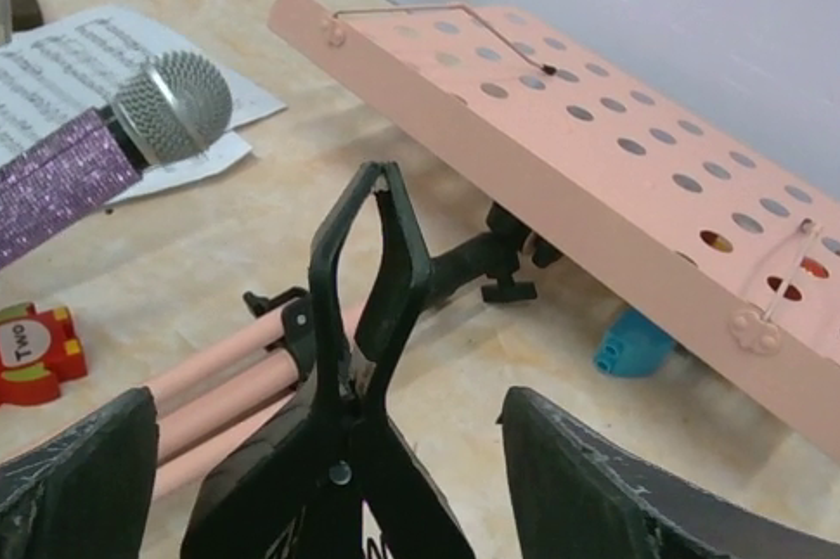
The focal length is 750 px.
Q: If the image is cropped to the columns between its left edge and the purple-glitter microphone's center, is the red owl toy's center inside the crop?
A: Yes.
Q: In a pixel editor, which arrow, left or right, would you hold to drag a marker placed on the red owl toy over to the purple-glitter microphone?
A: Right.
